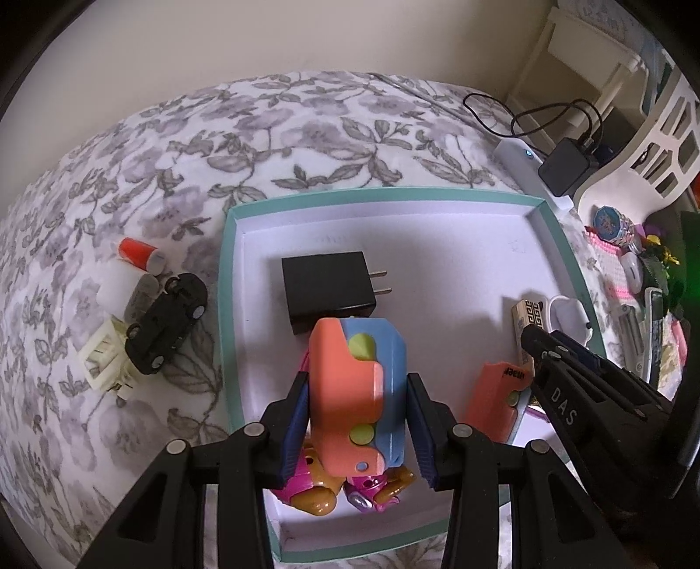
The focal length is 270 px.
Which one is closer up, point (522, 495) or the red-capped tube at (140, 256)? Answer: Point (522, 495).
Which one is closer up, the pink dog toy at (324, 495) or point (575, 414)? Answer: Point (575, 414).
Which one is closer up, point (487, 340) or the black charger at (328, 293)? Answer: The black charger at (328, 293).
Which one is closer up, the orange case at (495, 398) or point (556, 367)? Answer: Point (556, 367).
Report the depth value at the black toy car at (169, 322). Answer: 5.6 inches.
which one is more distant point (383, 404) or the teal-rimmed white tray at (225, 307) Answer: The teal-rimmed white tray at (225, 307).
